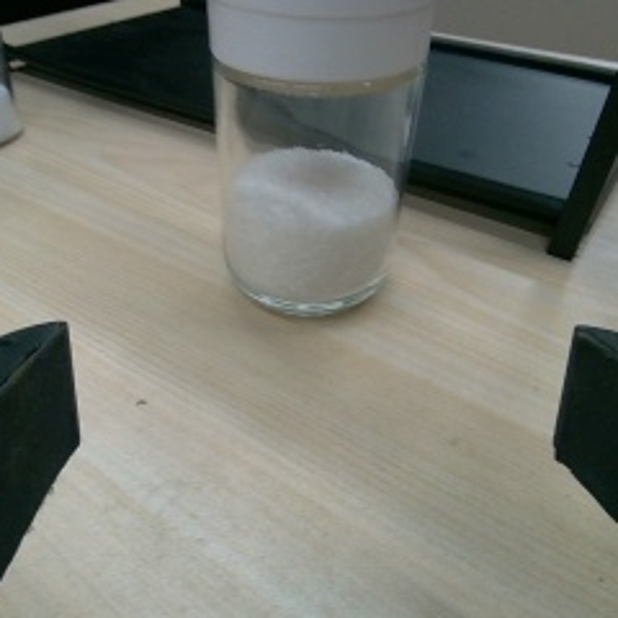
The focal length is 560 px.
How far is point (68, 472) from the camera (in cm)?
14.6
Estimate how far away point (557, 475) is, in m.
0.15
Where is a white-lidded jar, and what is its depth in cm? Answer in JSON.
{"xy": [318, 57], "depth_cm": 13.2}
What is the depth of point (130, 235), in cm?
23.4
